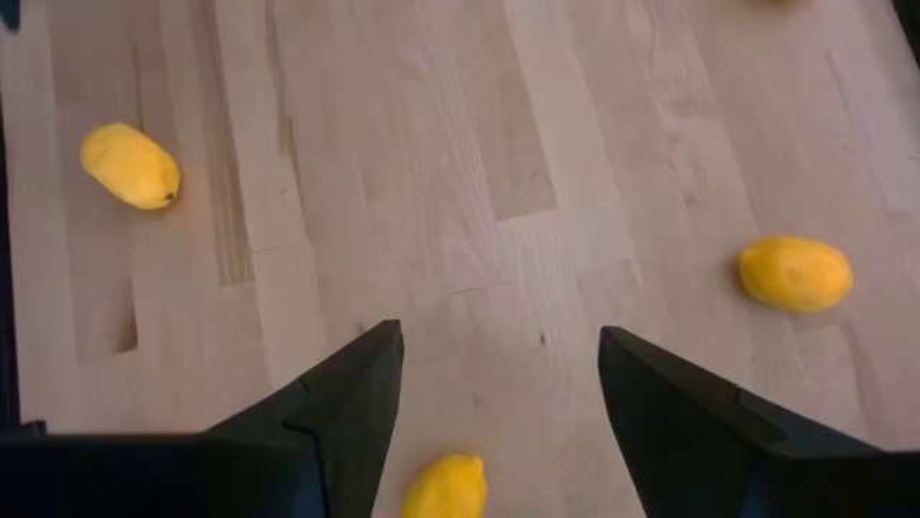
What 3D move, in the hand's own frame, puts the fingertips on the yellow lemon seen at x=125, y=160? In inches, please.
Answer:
9.7 inches to the left; 0.3 inches up; 9.0 inches forward
